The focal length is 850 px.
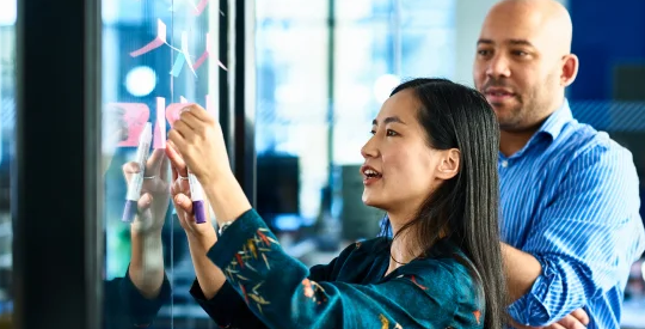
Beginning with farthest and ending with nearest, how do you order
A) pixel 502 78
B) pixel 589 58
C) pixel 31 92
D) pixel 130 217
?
pixel 589 58 > pixel 502 78 > pixel 130 217 > pixel 31 92

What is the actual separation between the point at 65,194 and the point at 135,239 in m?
0.40

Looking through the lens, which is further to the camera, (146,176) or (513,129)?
(513,129)

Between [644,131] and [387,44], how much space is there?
2.60 meters

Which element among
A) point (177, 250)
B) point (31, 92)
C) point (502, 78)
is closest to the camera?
point (31, 92)

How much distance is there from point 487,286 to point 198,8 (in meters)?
0.69

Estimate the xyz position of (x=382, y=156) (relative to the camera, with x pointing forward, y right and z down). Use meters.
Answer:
(1.18, 0.08, -0.01)

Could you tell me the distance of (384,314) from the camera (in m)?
1.02

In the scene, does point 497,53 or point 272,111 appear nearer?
point 497,53

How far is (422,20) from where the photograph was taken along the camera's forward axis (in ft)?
27.1

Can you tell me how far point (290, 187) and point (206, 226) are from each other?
586cm

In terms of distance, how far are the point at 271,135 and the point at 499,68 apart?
21.8ft

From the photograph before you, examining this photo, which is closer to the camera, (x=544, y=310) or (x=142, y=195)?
(x=142, y=195)

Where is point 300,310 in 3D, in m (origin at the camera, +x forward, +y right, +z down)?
(0.94, -0.02, 0.16)

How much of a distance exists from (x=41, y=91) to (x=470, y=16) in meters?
7.18

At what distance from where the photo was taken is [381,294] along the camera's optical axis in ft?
3.40

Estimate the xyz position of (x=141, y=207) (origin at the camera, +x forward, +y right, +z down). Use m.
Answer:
(1.15, -0.24, 0.06)

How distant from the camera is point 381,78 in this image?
824cm

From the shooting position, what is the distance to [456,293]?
3.60 feet

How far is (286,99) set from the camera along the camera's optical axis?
8363 mm

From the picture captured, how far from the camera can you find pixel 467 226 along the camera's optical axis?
1.20 meters

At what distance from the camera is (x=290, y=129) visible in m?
8.23

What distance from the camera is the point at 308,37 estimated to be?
27.6 feet
